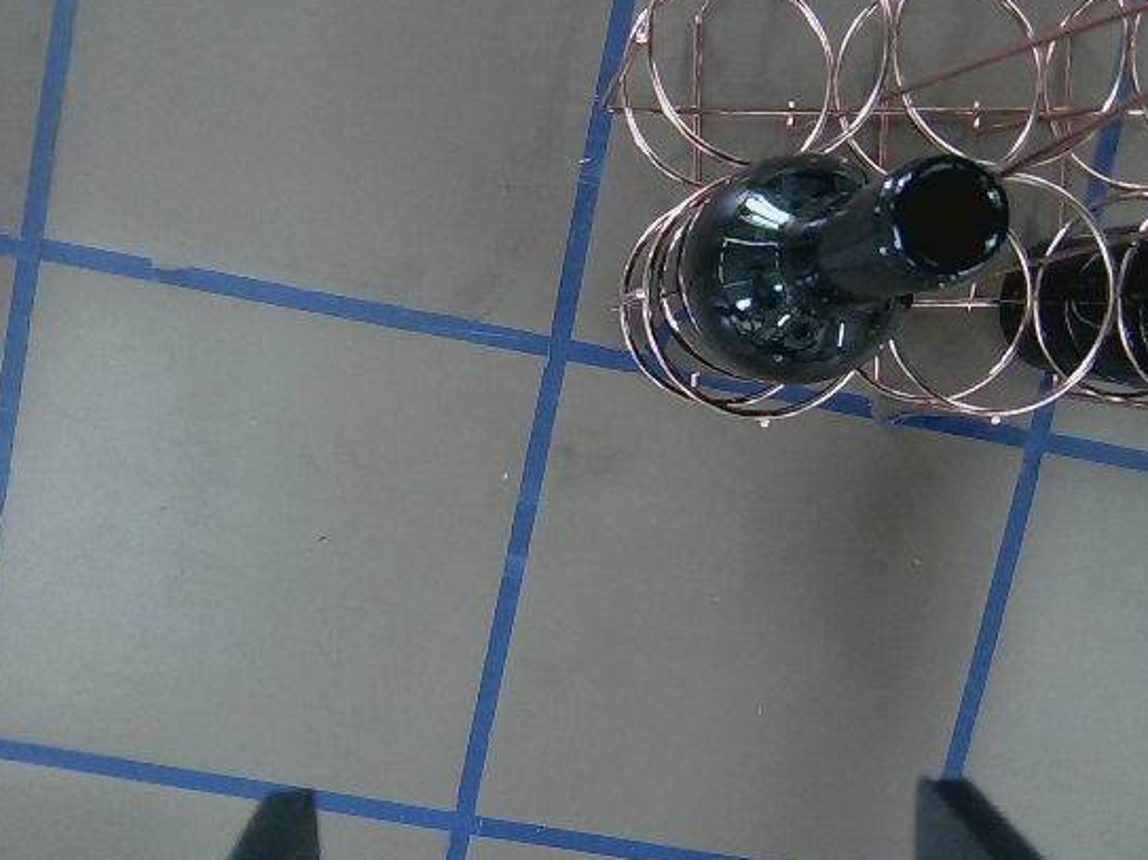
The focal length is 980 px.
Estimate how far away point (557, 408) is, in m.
0.46
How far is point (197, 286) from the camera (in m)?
0.45
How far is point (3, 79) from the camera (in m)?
0.43
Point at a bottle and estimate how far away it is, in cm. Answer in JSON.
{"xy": [808, 254], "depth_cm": 26.6}
